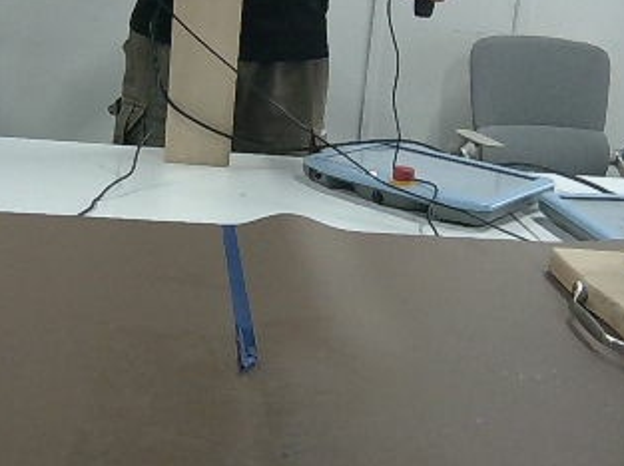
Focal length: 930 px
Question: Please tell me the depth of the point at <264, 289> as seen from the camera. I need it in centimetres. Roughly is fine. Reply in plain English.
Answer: The depth is 60 cm.

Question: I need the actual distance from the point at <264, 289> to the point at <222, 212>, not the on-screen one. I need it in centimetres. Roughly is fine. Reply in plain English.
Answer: That's roughly 51 cm.

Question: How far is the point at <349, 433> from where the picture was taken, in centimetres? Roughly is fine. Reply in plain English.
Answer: That's 44 cm.

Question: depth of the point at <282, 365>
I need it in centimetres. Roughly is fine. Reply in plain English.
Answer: Maybe 50 cm.

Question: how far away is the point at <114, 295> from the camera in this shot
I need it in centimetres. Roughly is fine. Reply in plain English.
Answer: Somewhere near 57 cm.

